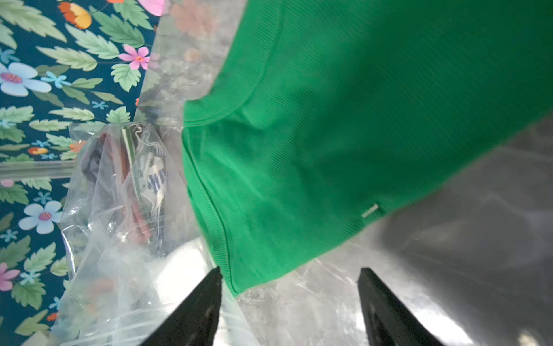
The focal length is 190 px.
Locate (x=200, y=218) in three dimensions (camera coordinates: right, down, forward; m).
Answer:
(-0.090, 0.051, 0.215)

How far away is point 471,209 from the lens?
82 millimetres

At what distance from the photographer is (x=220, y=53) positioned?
201mm

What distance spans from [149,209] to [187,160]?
0.557ft

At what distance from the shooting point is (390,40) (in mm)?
95

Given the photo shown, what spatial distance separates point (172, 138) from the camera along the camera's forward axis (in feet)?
1.02

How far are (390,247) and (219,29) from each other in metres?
0.23

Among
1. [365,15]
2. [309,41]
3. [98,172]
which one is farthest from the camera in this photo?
[98,172]

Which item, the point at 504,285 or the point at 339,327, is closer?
the point at 504,285

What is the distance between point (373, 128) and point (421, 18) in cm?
4.8

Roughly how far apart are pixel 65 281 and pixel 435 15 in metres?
0.91

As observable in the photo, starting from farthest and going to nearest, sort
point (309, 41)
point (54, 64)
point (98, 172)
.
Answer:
point (54, 64) > point (98, 172) > point (309, 41)

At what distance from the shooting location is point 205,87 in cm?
22.8

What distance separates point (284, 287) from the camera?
0.16 meters

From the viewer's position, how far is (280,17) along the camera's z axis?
0.14m

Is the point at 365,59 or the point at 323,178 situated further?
the point at 323,178

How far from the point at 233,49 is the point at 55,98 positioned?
0.52 meters

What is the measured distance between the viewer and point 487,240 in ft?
0.26

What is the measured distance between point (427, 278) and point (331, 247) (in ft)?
0.16

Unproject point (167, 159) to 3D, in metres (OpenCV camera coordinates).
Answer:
(-0.194, -0.016, 0.329)

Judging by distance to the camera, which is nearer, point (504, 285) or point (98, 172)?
point (504, 285)

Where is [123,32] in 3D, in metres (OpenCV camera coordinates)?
(-0.286, -0.229, 0.347)

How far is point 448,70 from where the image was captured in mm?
82
